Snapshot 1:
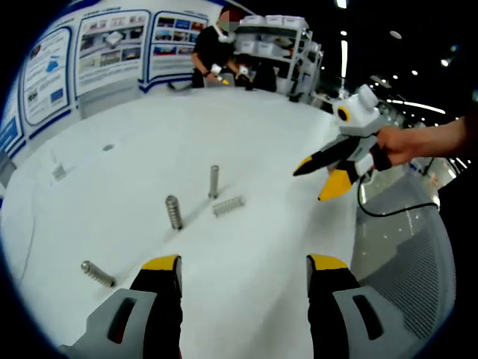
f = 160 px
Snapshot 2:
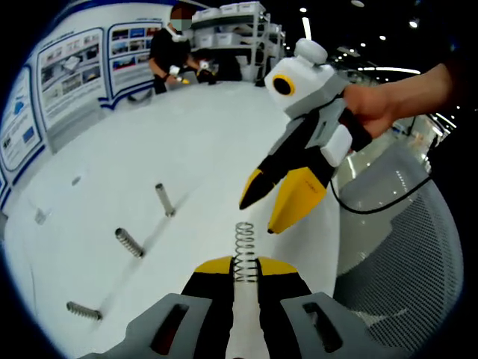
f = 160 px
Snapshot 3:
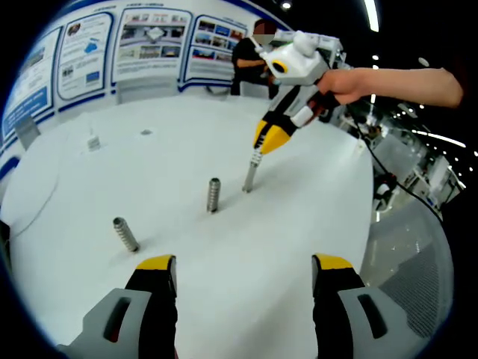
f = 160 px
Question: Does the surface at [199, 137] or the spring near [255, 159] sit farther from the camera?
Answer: The surface at [199, 137] is further.

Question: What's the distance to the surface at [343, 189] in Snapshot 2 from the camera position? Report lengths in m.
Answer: Maybe 0.279 m.

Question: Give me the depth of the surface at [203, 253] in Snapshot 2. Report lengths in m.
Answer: Roughly 0.182 m from the viewpoint.

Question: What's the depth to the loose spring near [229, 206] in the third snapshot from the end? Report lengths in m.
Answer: 0.240 m, roughly.

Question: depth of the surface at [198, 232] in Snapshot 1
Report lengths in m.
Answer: Estimated at 0.202 m.

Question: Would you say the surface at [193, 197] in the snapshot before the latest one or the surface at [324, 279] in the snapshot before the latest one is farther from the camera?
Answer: The surface at [193, 197] in the snapshot before the latest one is farther.

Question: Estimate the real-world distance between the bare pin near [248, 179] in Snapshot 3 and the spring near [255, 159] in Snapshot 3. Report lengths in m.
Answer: Around 0.039 m, point to point.

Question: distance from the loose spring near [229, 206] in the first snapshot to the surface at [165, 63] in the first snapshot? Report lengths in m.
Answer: 2.396 m or so.

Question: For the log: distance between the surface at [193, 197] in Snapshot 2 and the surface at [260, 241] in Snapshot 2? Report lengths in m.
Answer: Approximately 0.126 m.

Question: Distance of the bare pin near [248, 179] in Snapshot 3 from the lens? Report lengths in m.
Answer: It's about 0.267 m away.

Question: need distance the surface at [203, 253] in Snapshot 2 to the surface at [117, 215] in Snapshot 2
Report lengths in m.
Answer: About 0.167 m, straight-line.

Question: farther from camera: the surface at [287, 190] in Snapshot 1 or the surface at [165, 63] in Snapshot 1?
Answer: The surface at [165, 63] in Snapshot 1, by depth.

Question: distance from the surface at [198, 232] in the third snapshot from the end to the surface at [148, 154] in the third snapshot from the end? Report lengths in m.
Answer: Around 0.235 m.

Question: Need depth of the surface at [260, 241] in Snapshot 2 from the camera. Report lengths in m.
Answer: It's about 0.199 m away.

